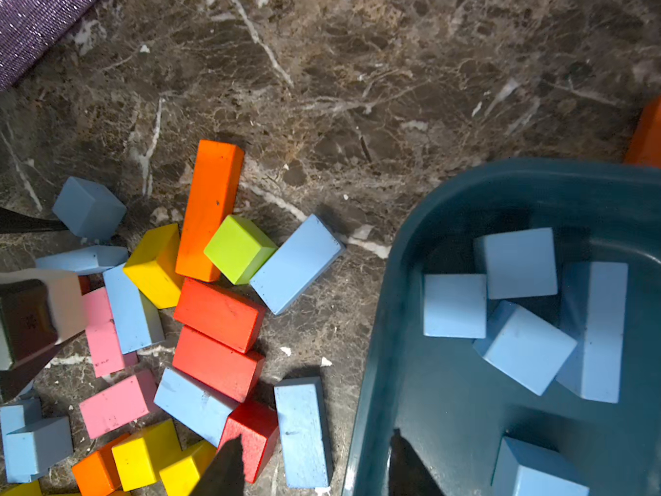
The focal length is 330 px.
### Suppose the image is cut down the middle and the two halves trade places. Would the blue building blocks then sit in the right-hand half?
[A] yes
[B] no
B

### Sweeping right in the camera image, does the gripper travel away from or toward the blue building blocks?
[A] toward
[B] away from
A

